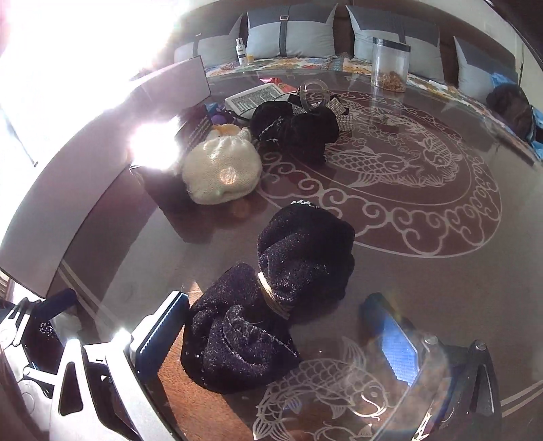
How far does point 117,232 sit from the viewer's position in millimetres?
172

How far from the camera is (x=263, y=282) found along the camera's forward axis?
0.098 meters

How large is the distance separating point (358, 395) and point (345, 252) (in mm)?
83

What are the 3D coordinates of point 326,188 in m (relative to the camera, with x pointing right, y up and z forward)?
(0.042, 0.037, 0.168)

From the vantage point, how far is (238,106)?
234 millimetres

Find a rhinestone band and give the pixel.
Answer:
(344, 122)

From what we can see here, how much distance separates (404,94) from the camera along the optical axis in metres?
0.305

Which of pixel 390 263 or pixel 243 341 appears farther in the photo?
pixel 390 263

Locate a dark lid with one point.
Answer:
(391, 44)

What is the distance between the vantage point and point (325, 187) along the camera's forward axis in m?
0.169

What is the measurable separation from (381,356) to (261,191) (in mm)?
152

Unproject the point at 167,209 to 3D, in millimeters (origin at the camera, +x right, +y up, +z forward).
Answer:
(-98, 21, 173)

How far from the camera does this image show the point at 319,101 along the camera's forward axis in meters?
0.201

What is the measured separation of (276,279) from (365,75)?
1.856 ft

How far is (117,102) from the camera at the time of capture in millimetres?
187

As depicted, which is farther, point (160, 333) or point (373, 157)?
point (373, 157)

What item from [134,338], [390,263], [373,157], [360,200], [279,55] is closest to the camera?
[134,338]

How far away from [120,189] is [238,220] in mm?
191

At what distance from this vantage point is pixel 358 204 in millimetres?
155
